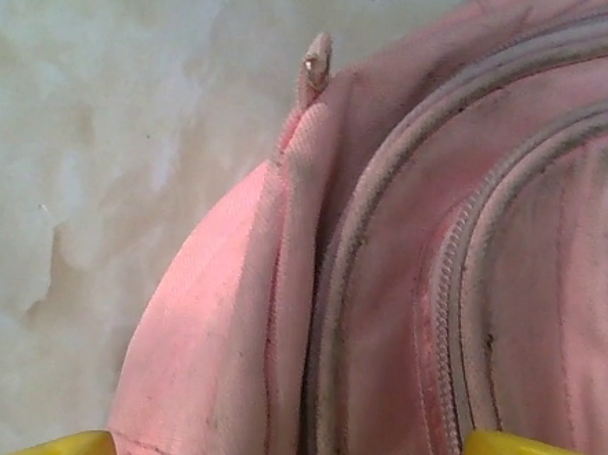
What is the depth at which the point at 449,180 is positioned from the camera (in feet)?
0.420

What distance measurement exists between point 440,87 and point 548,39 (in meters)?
0.030

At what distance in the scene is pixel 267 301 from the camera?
10.2cm

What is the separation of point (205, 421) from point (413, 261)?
0.058 metres

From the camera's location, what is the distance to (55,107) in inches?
5.55

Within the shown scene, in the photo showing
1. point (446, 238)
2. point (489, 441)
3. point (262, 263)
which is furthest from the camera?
point (446, 238)

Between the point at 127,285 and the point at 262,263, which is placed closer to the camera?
the point at 262,263

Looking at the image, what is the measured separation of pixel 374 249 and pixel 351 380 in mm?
28

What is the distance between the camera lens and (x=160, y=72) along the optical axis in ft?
0.495

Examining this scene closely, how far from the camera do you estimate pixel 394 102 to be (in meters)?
0.129

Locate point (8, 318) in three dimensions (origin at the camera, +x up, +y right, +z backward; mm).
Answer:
(-23, -76, -135)

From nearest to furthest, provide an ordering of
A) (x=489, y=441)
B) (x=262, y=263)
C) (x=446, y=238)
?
1. (x=489, y=441)
2. (x=262, y=263)
3. (x=446, y=238)

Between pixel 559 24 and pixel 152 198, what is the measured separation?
115 mm

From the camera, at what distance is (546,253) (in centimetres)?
12.8

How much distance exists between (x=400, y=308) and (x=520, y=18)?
3.11 inches

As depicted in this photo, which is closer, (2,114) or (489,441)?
(489,441)

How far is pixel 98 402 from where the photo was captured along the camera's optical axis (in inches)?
5.61

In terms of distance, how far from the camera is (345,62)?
0.557ft

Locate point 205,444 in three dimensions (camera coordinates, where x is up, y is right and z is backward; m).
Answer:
(-0.039, -0.018, -0.095)

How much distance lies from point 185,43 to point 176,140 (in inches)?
1.09

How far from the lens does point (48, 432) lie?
0.452 ft

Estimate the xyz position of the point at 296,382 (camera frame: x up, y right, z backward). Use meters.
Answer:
(-0.030, -0.001, -0.103)
